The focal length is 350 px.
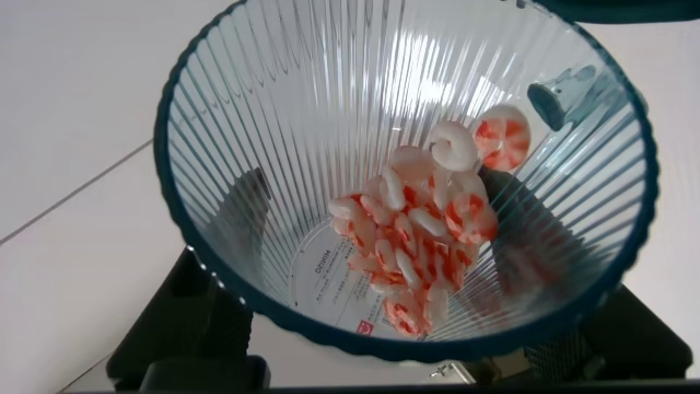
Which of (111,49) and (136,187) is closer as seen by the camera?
(111,49)

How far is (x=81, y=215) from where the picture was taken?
43.0 cm

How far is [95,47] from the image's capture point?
337 millimetres

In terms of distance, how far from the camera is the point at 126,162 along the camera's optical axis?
0.415 meters

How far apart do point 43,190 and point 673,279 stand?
603mm

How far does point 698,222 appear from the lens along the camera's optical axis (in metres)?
0.219

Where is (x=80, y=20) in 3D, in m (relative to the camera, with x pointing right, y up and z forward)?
(-0.244, 0.163, 0.325)

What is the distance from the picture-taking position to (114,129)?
1.281 feet

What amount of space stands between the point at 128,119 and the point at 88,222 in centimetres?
15.1

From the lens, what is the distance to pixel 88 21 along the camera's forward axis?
0.325 meters

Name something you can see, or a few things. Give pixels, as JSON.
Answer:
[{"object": "cup", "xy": [405, 175]}]

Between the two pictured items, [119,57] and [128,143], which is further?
[128,143]

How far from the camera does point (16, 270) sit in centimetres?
43.5

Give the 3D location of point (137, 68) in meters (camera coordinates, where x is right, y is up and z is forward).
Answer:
(-0.206, 0.127, 0.350)

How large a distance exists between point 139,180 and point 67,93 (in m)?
0.115

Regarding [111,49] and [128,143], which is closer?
[111,49]

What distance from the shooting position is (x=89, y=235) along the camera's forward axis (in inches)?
17.57

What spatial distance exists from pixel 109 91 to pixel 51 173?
127 millimetres
